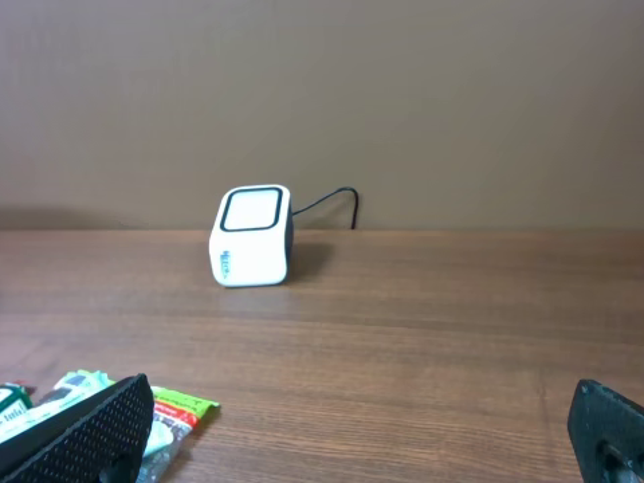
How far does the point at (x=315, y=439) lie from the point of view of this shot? 31.3cm
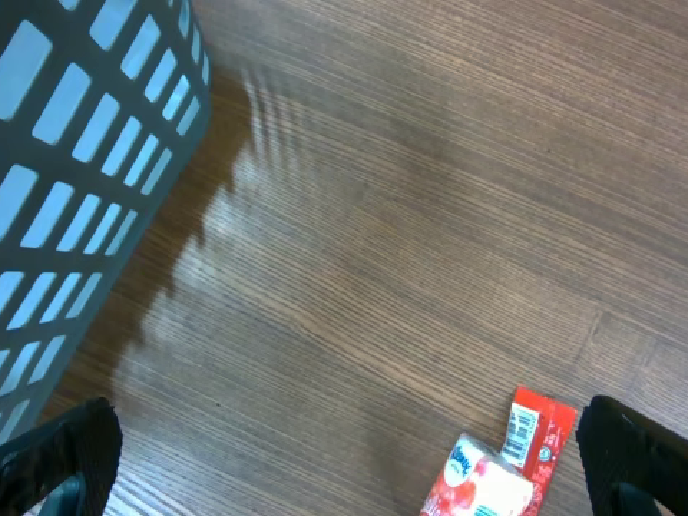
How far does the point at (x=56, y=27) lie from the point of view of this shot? 13.2cm
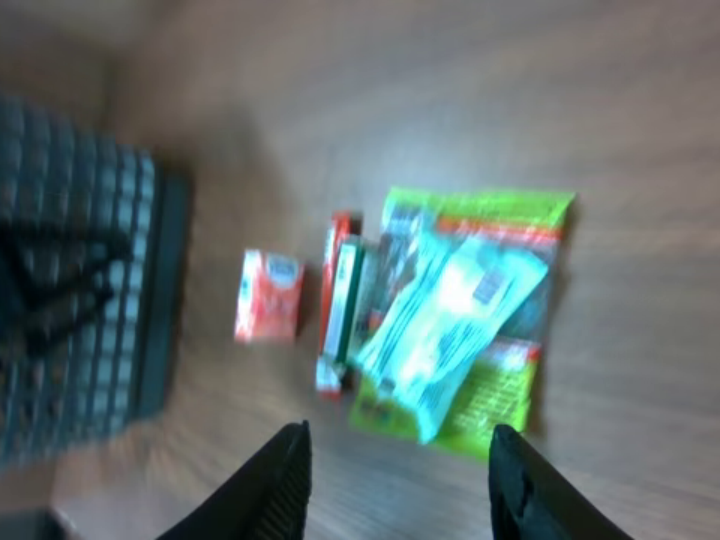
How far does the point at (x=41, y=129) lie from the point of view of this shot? 51.7cm
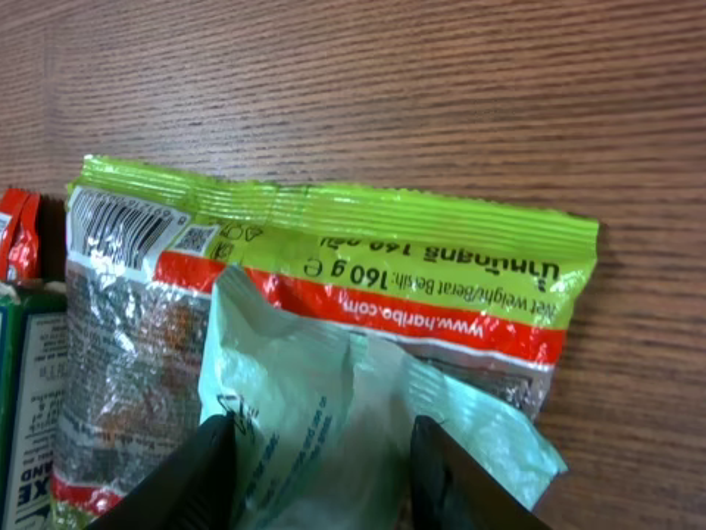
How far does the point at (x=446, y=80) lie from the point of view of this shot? 11.9cm
